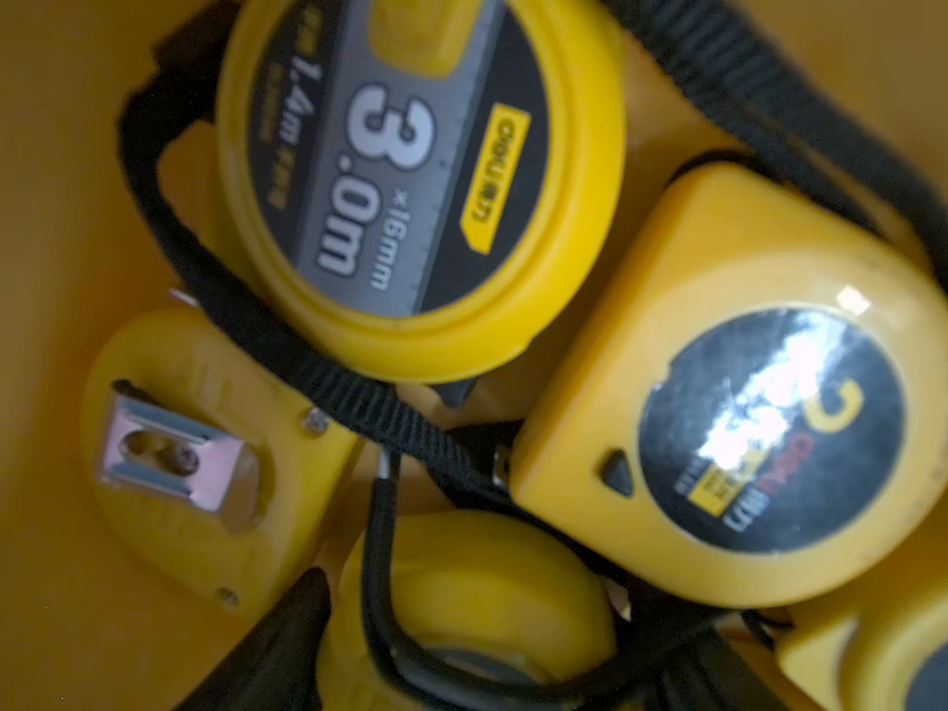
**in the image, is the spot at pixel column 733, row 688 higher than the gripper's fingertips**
no

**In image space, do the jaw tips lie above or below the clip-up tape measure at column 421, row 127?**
below

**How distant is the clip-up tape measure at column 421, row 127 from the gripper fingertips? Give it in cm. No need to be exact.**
9

